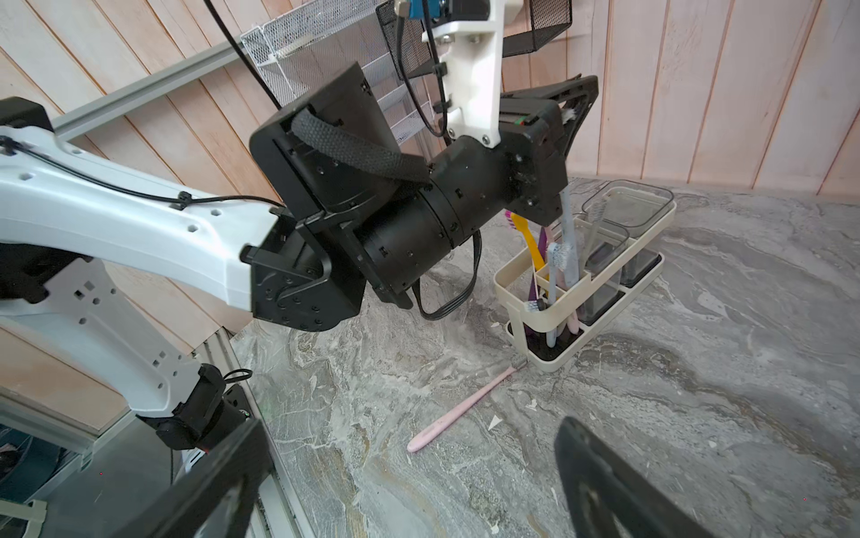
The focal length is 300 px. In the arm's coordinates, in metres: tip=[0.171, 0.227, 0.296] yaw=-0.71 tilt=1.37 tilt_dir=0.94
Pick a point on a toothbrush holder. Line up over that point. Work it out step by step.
Toothbrush holder: pixel (504, 298)
Spot straight below the gripper: below the image
Gap right in the image: about 0.044 m
Gap up in the image: about 0.214 m
Image right, in the arm's axes = (cos(yaw), sin(yaw)) = (cos(-0.71), sin(-0.71)) = (0.758, -0.652)
Image up, in the arm's axes = (-sin(yaw), cos(yaw)) = (0.652, 0.758)
Move = gap right * image right + gap up * image up = 0.044 * (0.758, -0.652) + 0.214 * (0.652, 0.758) = (0.173, 0.134) m
Goal = tip + move = (0.171, 0.227) + (0.173, 0.134) = (0.344, 0.361) m
Length of the move = sqrt(0.173^2 + 0.134^2) = 0.219 m
Already lined up (within 0.02 m)? 0.219 >= 0.02, so no
